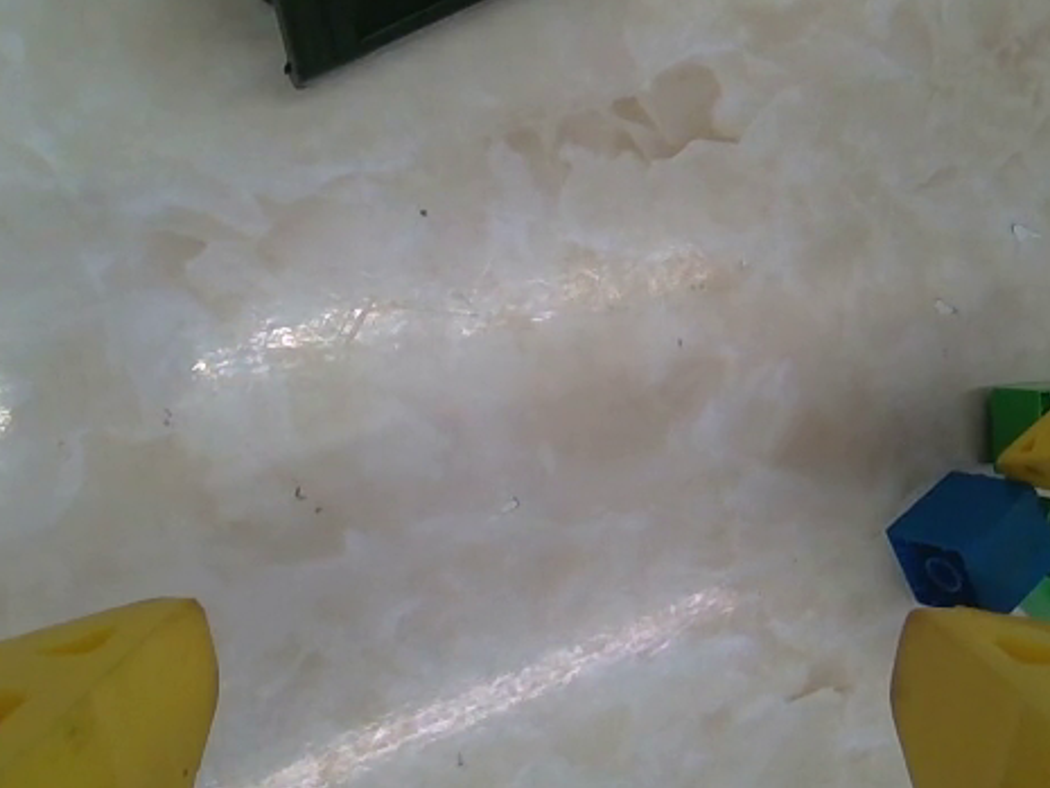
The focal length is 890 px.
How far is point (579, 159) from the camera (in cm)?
25.8
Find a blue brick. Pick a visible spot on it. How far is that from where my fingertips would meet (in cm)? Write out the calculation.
Where the fingertips would meet: at (554, 650), depth ≈ 9.4 cm
Blue brick: at (976, 543), depth ≈ 27.0 cm
Forward = object depth − fingertip depth = 27.0 − 9.4 = 17.6 cm
Right of the fingertips ≈ 13.1 cm
Down from the fingertips ≈ 3.2 cm
Straight-line distance = √(forward² + right² + down²) = √(17.6² + 13.1² + 3.2²) = 22.2 cm
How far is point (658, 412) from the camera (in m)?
0.269
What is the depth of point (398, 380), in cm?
23.5
